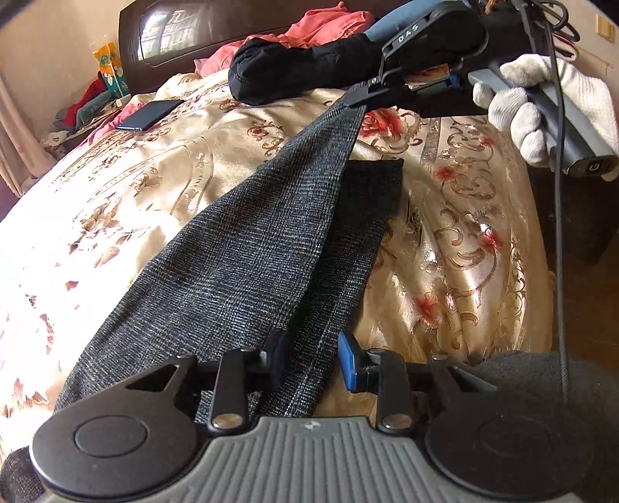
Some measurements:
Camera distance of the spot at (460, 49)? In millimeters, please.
151 millimeters
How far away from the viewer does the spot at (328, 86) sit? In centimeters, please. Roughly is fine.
46 centimeters
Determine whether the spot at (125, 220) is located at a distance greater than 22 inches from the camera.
no
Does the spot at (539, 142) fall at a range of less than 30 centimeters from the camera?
yes
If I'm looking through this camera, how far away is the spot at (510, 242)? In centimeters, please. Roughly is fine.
22 centimeters
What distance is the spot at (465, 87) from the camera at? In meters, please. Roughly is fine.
0.19 meters
